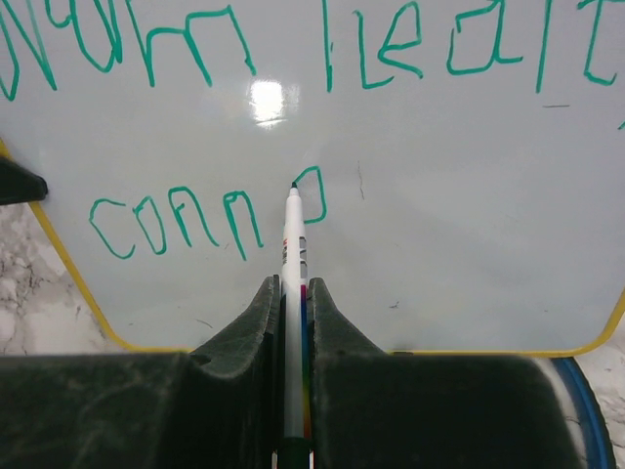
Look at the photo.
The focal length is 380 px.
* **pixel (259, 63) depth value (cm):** 16.5
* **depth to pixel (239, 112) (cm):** 17.9
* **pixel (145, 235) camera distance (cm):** 22.9
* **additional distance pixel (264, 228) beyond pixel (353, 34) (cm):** 6.1
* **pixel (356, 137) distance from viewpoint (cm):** 18.2
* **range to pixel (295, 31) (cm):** 15.7
